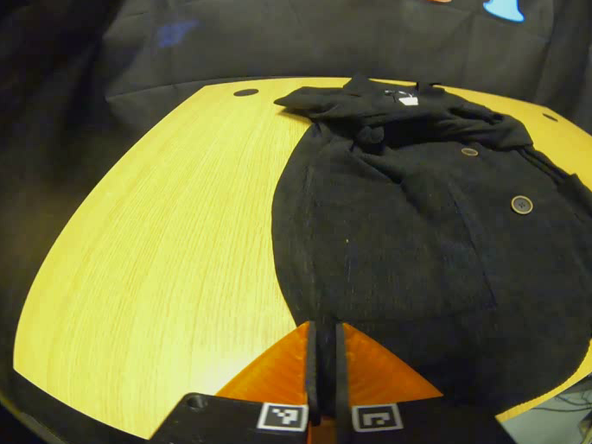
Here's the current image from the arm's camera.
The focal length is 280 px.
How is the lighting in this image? The tabletop is brightly lit with a yellowish tint, while the surroundings are dark.
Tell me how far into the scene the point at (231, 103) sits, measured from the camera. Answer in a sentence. The distance between the lens and the point at (231, 103) is 45.6 cm.
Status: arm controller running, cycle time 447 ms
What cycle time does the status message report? 447 ms
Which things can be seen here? Dark garment, wooden table, gripper fingers, square markers, dark fabric backdrop
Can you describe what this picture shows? A gripper with orange fingers is in front of a dark buttoned garment lying on a light wooden table, with dark fabric behind it.
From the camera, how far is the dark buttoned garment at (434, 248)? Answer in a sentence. The distance between the lens and the dark buttoned garment at (434, 248) is 16.7 cm.
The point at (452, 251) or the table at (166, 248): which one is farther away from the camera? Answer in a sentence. Of the pair the point at (452, 251) and the table at (166, 248), the one farther out is the table at (166, 248).
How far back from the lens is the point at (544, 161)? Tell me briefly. The camera depth at the point at (544, 161) is 23.7 cm.
